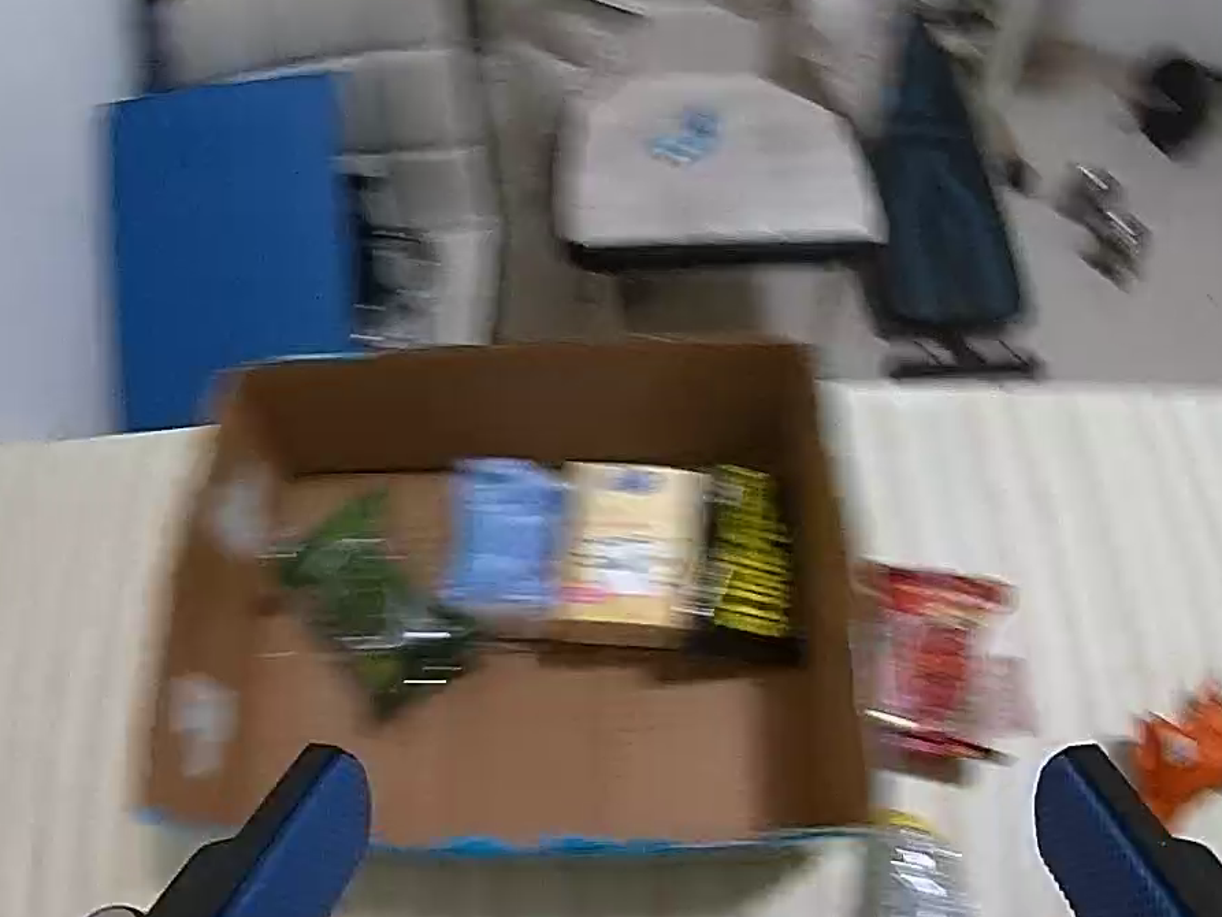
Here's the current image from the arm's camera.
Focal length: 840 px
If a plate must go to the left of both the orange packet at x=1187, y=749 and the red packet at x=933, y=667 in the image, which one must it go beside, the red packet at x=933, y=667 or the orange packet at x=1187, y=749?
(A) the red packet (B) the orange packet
A
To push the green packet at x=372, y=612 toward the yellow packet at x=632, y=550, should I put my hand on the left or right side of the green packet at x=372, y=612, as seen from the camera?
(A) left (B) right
A
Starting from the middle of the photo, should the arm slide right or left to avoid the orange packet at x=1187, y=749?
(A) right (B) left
B
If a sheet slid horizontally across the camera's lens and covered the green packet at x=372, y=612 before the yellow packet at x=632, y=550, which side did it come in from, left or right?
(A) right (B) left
B
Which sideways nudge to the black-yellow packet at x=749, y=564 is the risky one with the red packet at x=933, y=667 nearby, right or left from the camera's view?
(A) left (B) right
B
